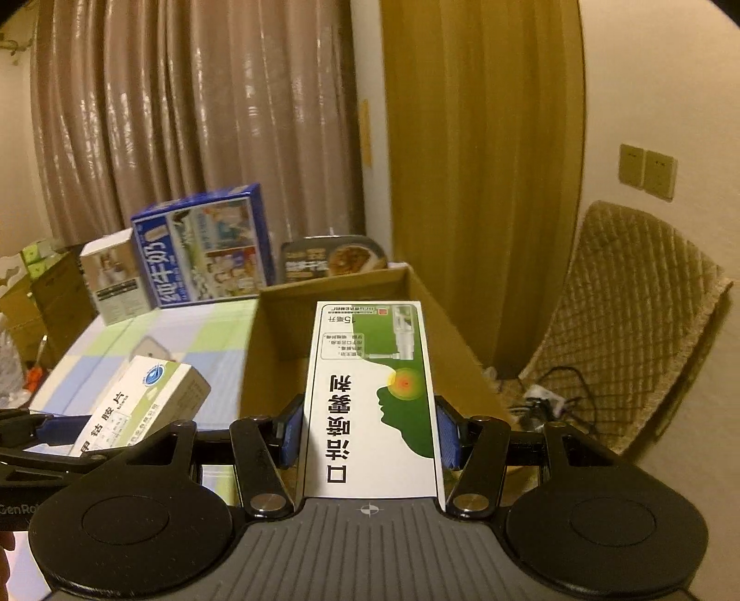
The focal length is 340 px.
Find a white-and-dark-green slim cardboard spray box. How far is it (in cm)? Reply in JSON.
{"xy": [368, 437], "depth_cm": 10.9}
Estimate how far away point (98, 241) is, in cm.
57.7
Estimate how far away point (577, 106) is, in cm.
56.8
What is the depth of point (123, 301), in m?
0.613
